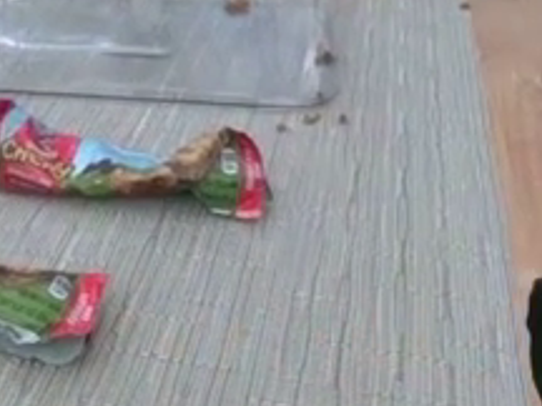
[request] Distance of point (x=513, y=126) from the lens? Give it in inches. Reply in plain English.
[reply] The distance from the camera to point (x=513, y=126) comes out to 17.0 inches.
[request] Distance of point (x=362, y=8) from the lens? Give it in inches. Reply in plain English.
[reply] The distance from the camera to point (x=362, y=8) comes out to 21.9 inches.
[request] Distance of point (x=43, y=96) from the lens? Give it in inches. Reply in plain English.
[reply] The distance from the camera to point (x=43, y=96) comes out to 16.9 inches.
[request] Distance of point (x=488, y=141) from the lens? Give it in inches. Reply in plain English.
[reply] The distance from the camera to point (x=488, y=141) comes out to 16.5 inches.
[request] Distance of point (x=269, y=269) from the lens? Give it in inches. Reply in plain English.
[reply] The distance from the camera to point (x=269, y=269) comes out to 12.8 inches.
